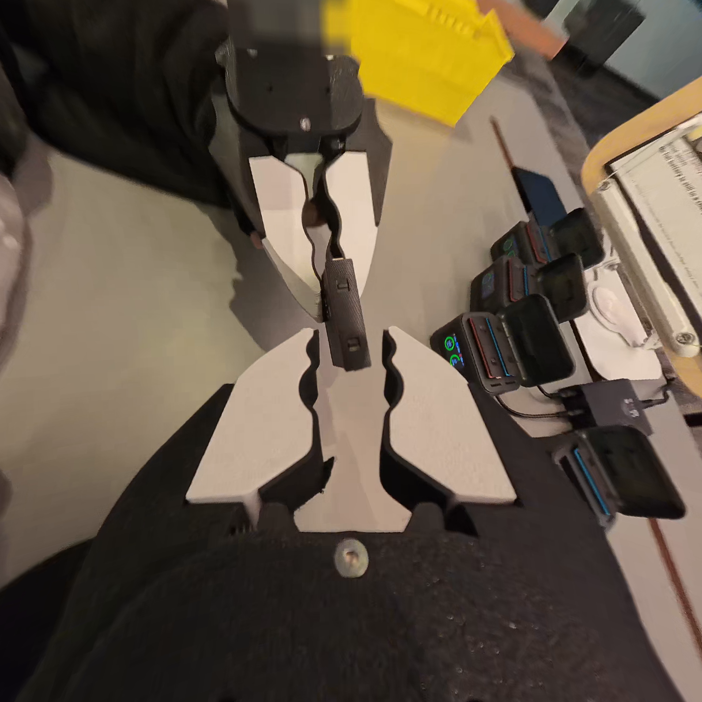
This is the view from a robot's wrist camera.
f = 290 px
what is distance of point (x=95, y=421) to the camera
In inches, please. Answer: ~7.2 inches
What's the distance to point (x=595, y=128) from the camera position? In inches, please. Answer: ~111.9 inches
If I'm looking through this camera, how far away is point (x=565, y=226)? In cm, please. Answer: ~36.2 centimeters
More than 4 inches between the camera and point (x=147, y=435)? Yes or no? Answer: Yes
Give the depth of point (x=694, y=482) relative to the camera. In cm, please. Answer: ~38.6 centimeters
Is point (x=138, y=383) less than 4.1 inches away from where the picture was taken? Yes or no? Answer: No
